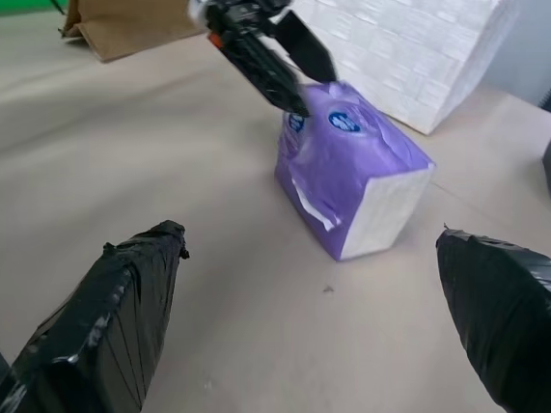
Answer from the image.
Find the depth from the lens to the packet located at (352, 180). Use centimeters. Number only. 25.5
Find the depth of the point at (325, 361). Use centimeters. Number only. 22.6
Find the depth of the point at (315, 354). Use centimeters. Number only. 22.8
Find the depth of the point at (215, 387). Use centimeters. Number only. 20.3
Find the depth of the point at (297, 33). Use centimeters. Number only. 32.6
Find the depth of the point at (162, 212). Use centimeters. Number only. 29.0
